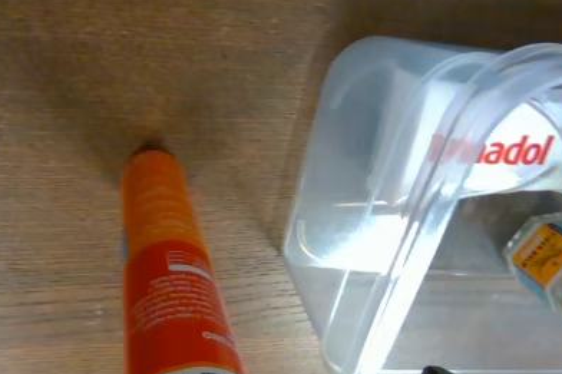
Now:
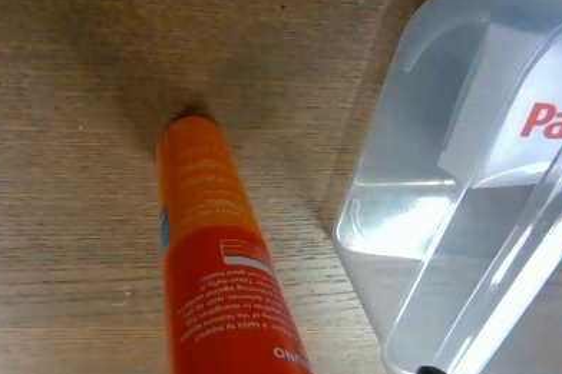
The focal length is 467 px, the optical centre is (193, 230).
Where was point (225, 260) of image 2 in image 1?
[170, 267]
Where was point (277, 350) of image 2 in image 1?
[206, 333]
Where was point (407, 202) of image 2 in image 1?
[344, 221]
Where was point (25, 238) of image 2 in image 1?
[2, 263]
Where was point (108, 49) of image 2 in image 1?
[75, 94]
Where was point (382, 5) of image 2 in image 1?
[307, 54]
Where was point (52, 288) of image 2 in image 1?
[28, 309]
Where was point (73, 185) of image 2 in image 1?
[47, 213]
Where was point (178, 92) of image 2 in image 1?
[137, 130]
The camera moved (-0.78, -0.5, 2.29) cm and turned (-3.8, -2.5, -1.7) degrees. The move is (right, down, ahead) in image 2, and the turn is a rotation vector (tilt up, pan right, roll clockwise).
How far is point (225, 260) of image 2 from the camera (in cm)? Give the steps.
Same point in image 1: (170, 267)
Lens distortion: small
Without the rotation = (170, 267) rotated by (3.8, 2.5, 1.7) degrees = (190, 236)
Shift in x = 190 - 225 = -35 px
Pixels from centre = 190 - 193 = -3 px
Depth = (focal length * move right - pixels from centre * move ahead) / shift = (467 * (-0.78) - (-3) * 2.29) / (-35) = (-364.26 - (-6.87)) / (-35) = -357.39 / (-35) = 10.2 cm
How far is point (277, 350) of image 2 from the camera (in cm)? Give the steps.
Same point in image 1: (206, 333)
Lens distortion: small
Without the rotation = (206, 333) rotated by (3.8, 2.5, 1.7) degrees = (224, 302)
Shift in x = 224 - 277 = -53 px
Pixels from centre = 224 - 193 = 31 px
Depth = (focal length * move right - pixels from centre * move ahead) / shift = (467 * (-0.78) - 31 * 2.29) / (-53) = (-364.26 - 70.99) / (-53) = -435.25 / (-53) = 8.2 cm
